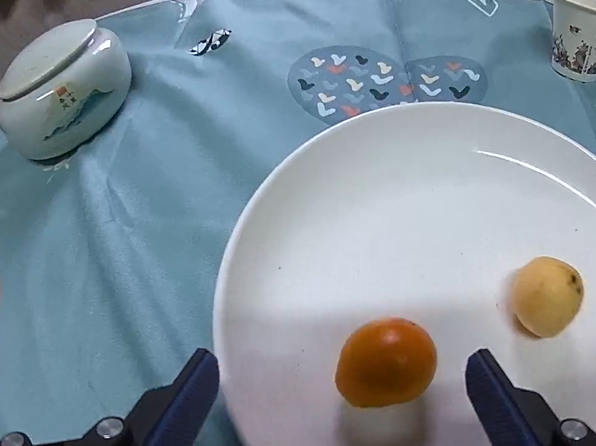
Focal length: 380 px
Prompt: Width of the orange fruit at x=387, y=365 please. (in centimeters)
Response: Close to 4 cm.

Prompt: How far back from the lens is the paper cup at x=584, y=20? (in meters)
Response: About 0.24 m.

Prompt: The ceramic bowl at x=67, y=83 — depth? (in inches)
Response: It's roughly 8 in from the lens.

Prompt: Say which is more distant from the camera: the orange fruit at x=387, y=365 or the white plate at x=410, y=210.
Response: The white plate, by depth.

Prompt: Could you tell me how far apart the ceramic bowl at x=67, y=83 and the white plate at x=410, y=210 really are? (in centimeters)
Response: 27 cm or so.

